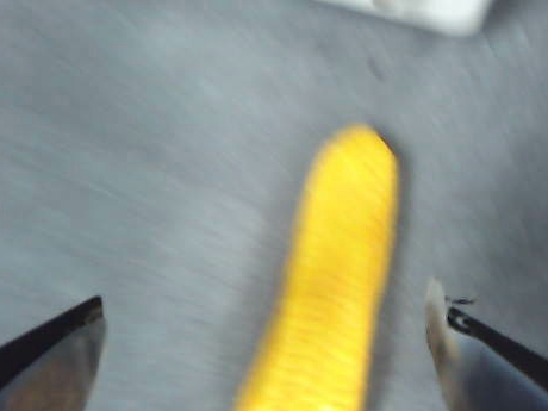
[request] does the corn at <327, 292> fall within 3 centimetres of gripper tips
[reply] No
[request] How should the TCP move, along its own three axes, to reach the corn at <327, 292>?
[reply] Right: 2.2 centimetres, down: 3.2 centimetres, forward: 6.4 centimetres
